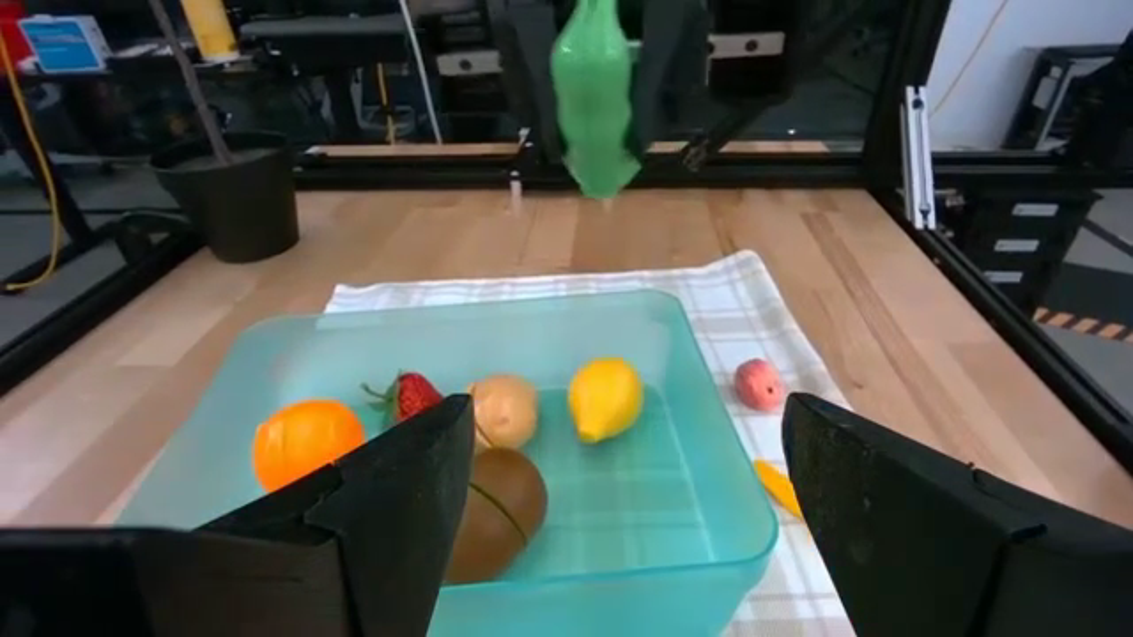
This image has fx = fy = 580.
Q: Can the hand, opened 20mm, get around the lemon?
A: No.
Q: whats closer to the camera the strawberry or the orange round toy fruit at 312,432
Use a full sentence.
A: Of the strawberry and the orange round toy fruit at 312,432, the camera is closer to the orange round toy fruit.
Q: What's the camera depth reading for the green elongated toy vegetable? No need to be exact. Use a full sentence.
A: Looking through the camera, the green elongated toy vegetable is about 210mm away.
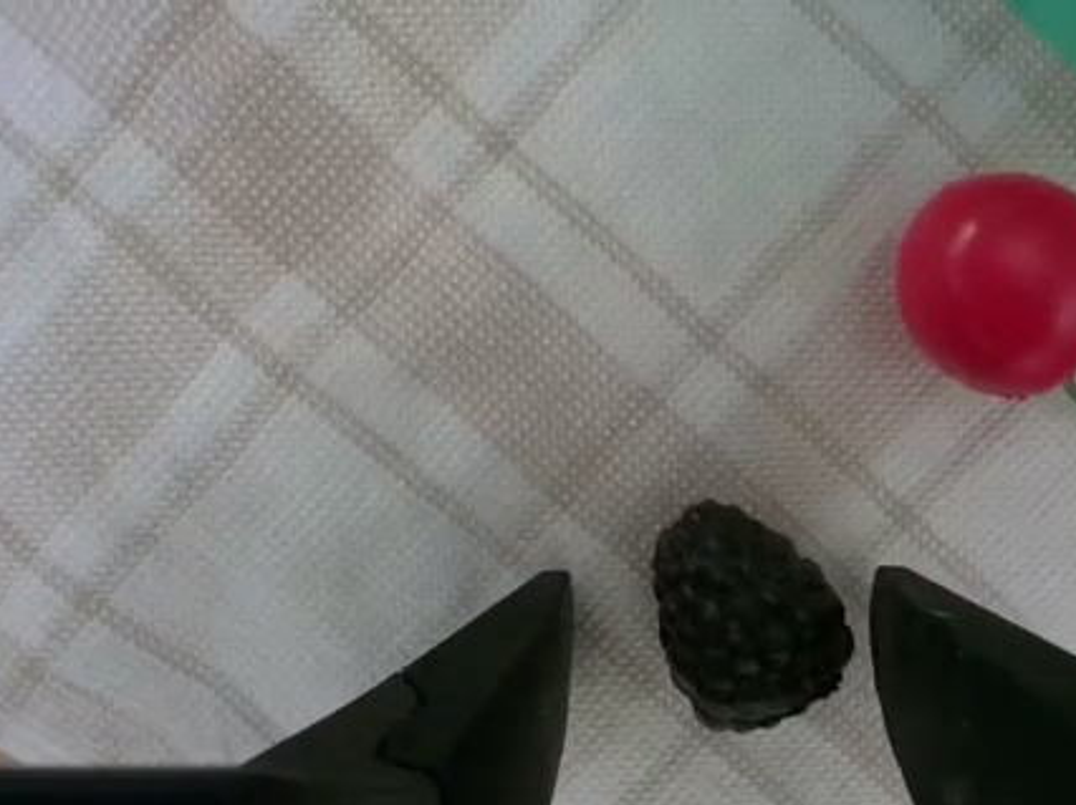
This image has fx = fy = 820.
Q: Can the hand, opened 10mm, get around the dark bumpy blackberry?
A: No.
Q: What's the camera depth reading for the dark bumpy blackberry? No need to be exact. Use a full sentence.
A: Looking through the camera, the dark bumpy blackberry is about 95mm away.
